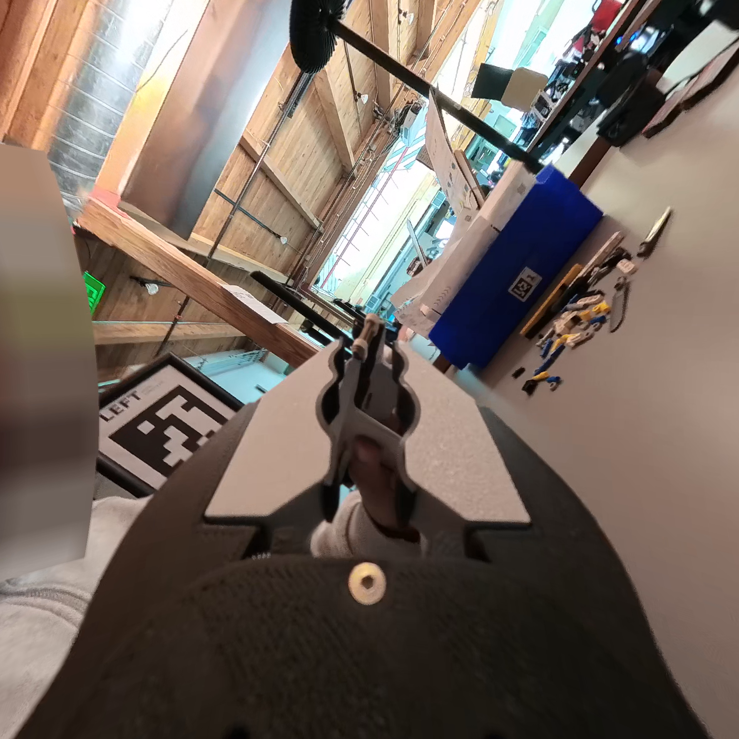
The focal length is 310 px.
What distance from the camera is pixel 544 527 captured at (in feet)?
0.204

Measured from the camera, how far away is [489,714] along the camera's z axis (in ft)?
0.125

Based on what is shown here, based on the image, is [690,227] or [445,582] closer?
[445,582]

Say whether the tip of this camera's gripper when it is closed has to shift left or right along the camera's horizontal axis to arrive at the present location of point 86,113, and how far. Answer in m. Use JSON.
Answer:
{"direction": "left", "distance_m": 1.386}

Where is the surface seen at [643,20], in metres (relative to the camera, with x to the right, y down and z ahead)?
(1.230, -1.565, 1.391)

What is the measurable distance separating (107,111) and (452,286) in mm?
2167

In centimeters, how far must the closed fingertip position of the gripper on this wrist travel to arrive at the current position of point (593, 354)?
21.7

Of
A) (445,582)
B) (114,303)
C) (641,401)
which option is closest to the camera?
(445,582)

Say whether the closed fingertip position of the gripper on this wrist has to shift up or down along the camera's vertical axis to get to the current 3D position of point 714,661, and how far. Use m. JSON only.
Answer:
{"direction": "down", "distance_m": 0.112}

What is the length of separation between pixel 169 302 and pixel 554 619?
4845 mm

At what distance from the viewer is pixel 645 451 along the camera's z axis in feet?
0.556

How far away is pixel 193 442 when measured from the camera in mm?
593

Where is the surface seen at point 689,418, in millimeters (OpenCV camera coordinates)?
(164, 25, 158)

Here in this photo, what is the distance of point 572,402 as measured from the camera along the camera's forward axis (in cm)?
24.6

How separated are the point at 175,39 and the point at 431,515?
283.8cm

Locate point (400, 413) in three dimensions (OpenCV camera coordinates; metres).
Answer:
(0.011, 0.016, 0.110)

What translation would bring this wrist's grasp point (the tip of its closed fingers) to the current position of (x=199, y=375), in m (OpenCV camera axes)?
(-0.369, 0.027, 0.522)

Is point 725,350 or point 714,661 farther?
point 725,350

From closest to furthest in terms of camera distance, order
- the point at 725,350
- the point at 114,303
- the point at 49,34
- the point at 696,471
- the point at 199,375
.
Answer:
1. the point at 696,471
2. the point at 725,350
3. the point at 199,375
4. the point at 49,34
5. the point at 114,303

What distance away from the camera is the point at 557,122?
2179mm

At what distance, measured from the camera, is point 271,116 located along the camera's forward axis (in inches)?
138.69

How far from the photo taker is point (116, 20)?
4.653ft

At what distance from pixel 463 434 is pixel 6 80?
2985mm

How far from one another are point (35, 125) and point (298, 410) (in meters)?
2.795

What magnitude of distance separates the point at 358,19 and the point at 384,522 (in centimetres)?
583.5

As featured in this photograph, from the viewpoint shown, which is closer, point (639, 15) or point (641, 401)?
point (641, 401)

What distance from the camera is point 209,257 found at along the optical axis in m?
3.598
